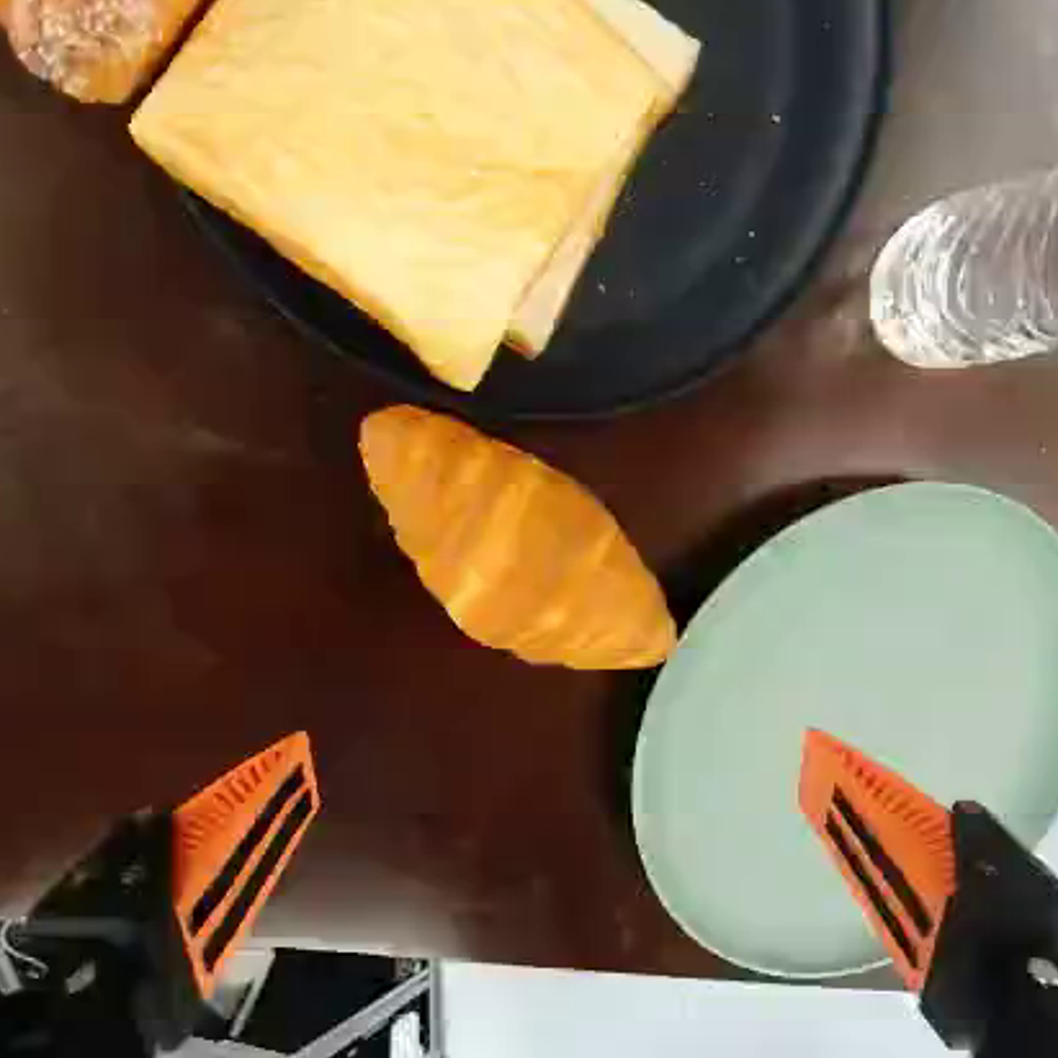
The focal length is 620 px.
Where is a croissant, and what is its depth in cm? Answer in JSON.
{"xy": [518, 539], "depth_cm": 20.4}
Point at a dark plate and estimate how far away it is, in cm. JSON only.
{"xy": [755, 232], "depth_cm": 22.9}
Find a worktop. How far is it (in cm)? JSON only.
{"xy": [19, 539], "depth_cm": 20.7}
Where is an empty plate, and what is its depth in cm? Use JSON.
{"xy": [894, 634], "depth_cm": 29.2}
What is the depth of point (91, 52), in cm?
14.2
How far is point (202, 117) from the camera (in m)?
0.160
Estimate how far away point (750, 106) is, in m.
0.220
